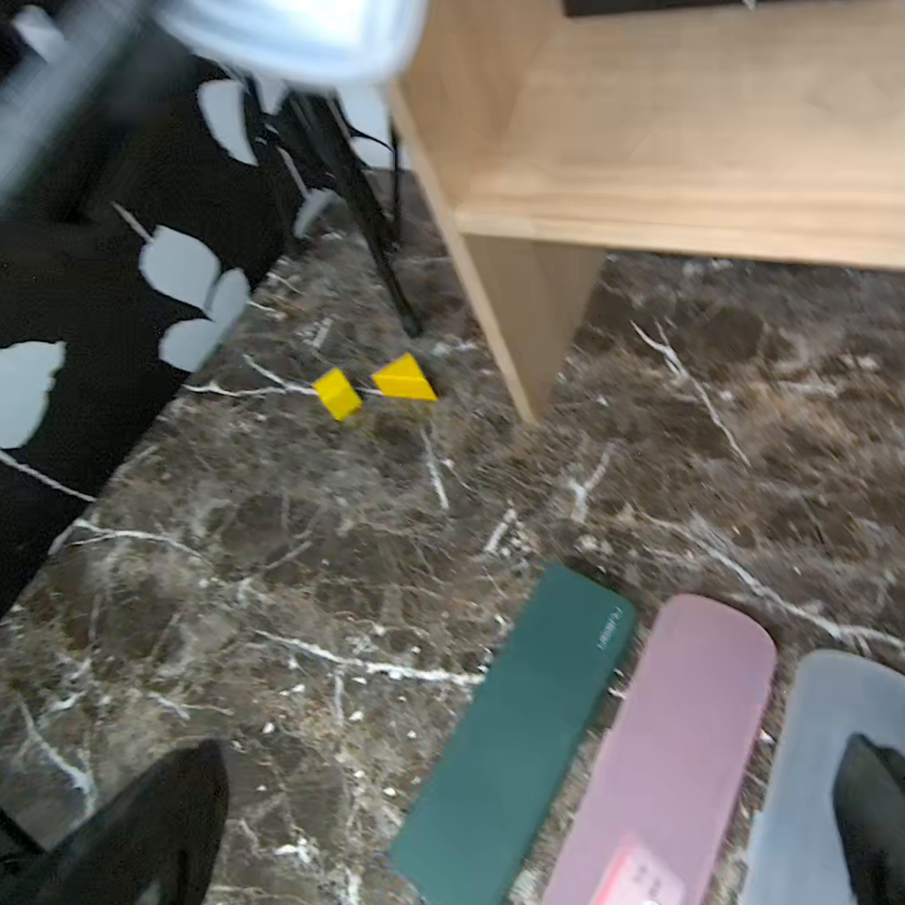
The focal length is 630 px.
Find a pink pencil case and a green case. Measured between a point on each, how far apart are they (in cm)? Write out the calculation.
Pink pencil case: at (640, 852), depth ≈ 35.1 cm
Green case: at (458, 852), depth ≈ 36.8 cm
Gap across the image ≈ 10.3 cm
Depth gap = 36.8 - 35.1 = 1.7 cm
Total distance = sqrt(gap across the image^2 + depth gap^2) = sqrt(10.3^2 + 1.7^2) = 10.4 cm
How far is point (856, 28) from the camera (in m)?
0.375
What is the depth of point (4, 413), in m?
0.591
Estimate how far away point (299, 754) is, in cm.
44.6
